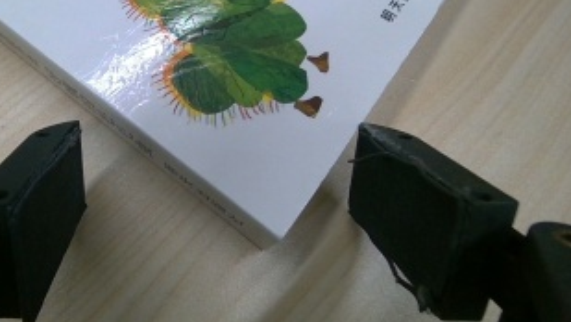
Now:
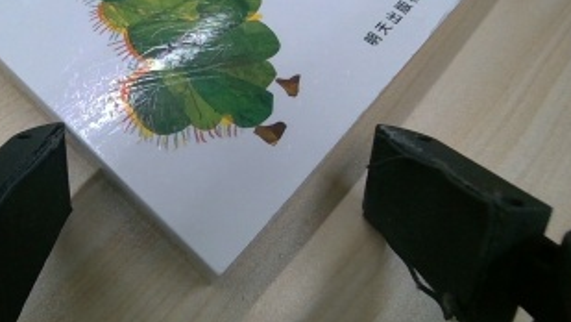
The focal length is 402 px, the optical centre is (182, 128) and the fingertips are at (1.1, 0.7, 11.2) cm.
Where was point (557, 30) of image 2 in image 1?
out of view
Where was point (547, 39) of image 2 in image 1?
[527, 2]
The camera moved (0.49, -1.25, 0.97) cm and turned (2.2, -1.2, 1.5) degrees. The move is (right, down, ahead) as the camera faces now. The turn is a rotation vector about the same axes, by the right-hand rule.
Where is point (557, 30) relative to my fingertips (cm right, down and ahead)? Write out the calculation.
Same point in image 1: out of view, so can't triangulate
Depth ≈ 12.7 cm
Right of the camera ≈ 12.0 cm
Down from the camera ≈ -3.1 cm
Offset = (right, down, depth) - fingertips = (12.0, -3.1, 12.7) - (1.1, 0.7, 11.2) = (10.9, -3.8, 1.5) cm
Would the fingertips close on that exact spot? no
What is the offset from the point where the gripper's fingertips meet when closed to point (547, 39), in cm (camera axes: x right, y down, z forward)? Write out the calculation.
Same point in image 1: (527, 2)
Lens distortion: small
With the camera's turn undone = (527, 2) rotated by (-2.2, 1.2, -1.5) degrees = (534, 8)
Disparity in y = 8 - 39 = -31 px
Pixels from centre = 8 - 128 = -120 px
Depth = (focal length × move down - pixels from centre × move ahead) / disparity = (402 × (-1.25) - (-120) × 0.97) / (-31) = (-502.5 - (-116.4)) / (-31) = -386.1 / (-31) = 12.5 cm
Right of the camera ≈ 11.5 cm
Down from the camera ≈ -2.8 cm
Offset = (right, down, depth) - fingertips = (11.5, -2.8, 12.5) - (1.1, 0.7, 11.2) = (10.4, -3.5, 1.3) cm
Would the fingertips close on that exact spot? no
